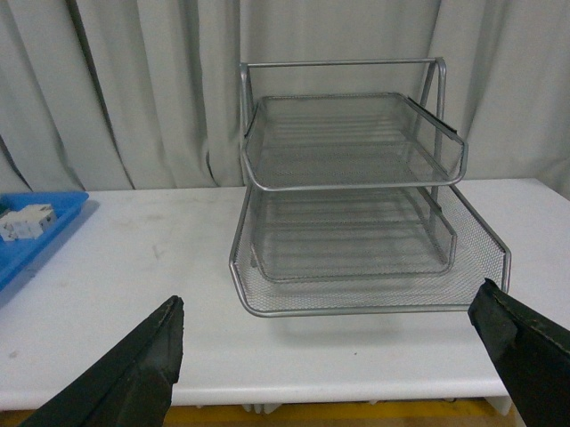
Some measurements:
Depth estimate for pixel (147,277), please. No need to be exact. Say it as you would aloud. twenty-one inches
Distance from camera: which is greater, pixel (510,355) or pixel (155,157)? pixel (155,157)
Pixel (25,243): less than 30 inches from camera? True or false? true
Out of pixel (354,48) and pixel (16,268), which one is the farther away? pixel (354,48)
